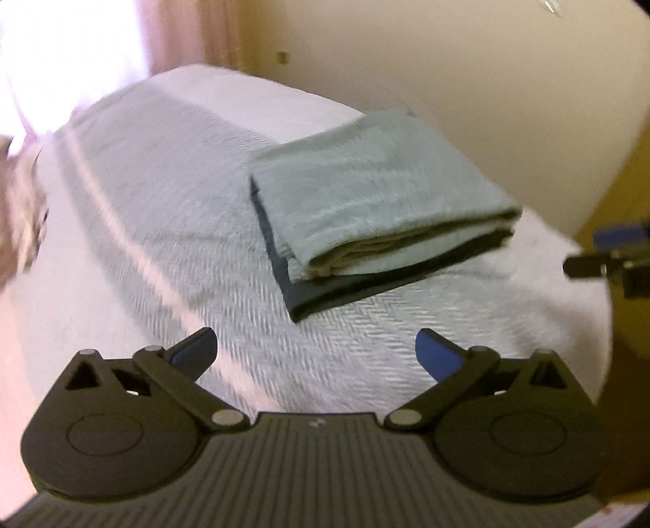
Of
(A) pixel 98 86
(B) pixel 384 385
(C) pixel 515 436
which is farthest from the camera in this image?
(A) pixel 98 86

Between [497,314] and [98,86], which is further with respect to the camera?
[98,86]

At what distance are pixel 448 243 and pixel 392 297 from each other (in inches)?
3.64

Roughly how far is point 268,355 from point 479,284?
10.18 inches

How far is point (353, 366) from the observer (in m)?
0.294

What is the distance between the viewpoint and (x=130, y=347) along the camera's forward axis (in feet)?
0.963

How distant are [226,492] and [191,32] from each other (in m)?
1.700

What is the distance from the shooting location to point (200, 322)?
0.318 m

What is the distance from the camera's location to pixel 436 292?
1.095ft

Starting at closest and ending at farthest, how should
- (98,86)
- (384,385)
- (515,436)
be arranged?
(515,436) < (384,385) < (98,86)

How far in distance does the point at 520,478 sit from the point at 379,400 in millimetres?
249

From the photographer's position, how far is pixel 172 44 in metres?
1.025

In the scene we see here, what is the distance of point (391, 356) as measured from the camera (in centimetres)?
29.8

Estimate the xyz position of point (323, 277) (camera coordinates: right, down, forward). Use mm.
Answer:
(-1, 6, 325)

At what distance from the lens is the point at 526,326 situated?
309 mm

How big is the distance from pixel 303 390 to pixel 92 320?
28.8 centimetres

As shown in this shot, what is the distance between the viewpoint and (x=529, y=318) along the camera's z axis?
0.314 metres

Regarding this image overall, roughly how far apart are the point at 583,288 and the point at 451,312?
24.8 cm

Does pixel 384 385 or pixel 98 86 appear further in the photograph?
pixel 98 86

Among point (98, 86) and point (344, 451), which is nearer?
point (344, 451)

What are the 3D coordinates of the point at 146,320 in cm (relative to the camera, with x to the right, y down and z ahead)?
(-21.2, 5.8, 31.5)

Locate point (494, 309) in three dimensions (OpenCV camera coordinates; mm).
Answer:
(203, 45, 323)

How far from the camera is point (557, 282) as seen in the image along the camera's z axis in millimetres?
342
